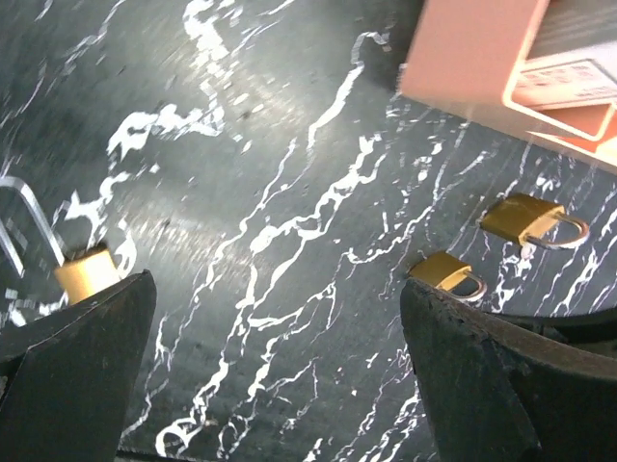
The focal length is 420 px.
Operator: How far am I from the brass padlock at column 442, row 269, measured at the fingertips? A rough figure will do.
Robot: 22 cm.
